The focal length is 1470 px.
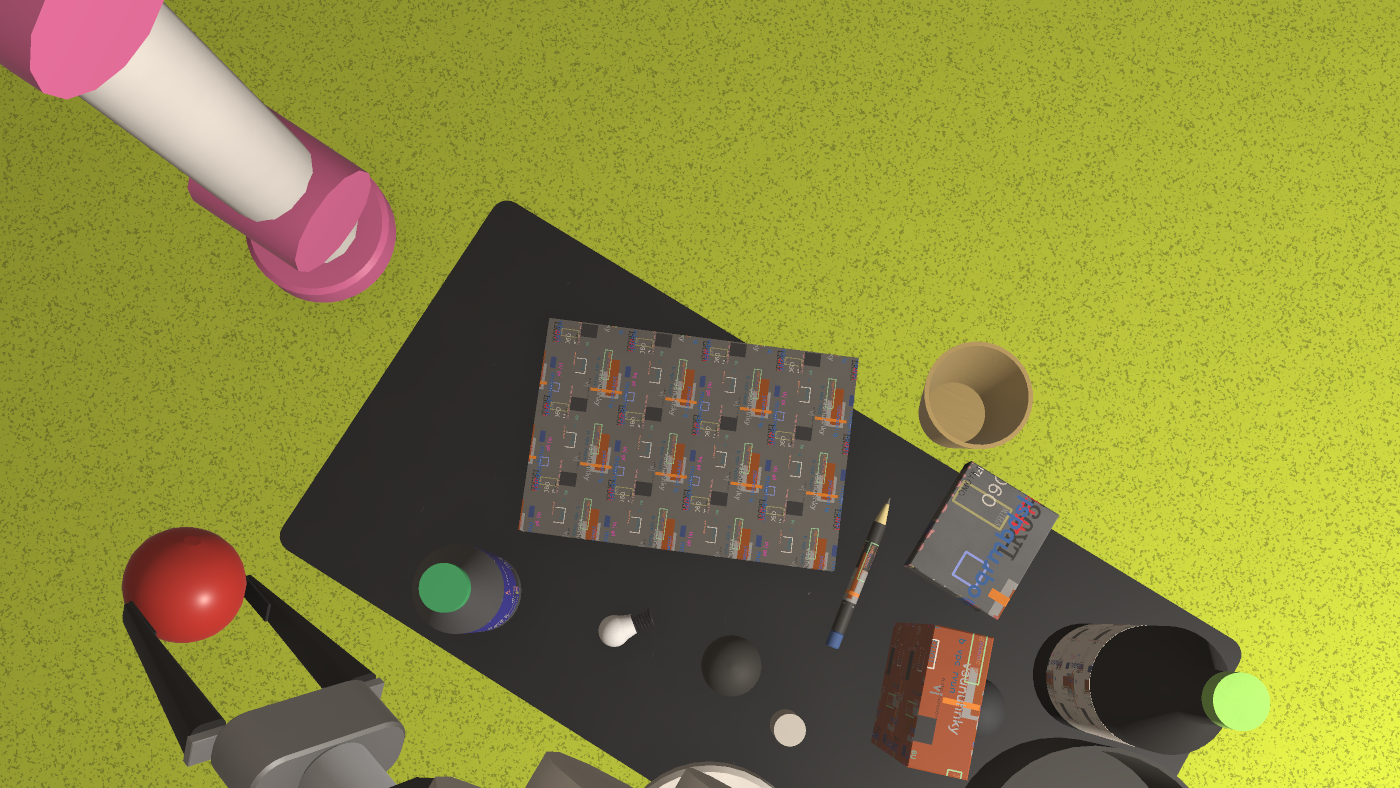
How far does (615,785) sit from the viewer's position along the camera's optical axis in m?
0.68

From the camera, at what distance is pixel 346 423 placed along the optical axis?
108.7 centimetres

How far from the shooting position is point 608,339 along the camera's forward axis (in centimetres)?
108.1

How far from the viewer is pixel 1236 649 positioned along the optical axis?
1068mm

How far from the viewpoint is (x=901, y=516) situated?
107.9 centimetres

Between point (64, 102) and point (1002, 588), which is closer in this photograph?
point (1002, 588)

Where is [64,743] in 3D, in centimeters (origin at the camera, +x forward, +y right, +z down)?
(105.1, -45.5, 25.0)

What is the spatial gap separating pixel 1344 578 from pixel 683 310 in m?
0.53

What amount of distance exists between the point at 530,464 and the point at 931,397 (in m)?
0.30

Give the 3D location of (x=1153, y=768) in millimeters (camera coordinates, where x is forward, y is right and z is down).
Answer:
(976, 301, 249)

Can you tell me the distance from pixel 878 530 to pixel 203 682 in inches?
19.67

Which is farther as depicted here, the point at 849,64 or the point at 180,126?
the point at 849,64

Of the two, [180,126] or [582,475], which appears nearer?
[180,126]

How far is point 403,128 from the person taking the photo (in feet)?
3.68

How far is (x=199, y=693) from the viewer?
0.78 meters

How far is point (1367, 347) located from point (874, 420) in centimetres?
37.6

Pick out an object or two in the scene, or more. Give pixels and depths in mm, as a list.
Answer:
- cylinder (787, 727): 1009 mm

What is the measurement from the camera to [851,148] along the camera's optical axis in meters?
1.12
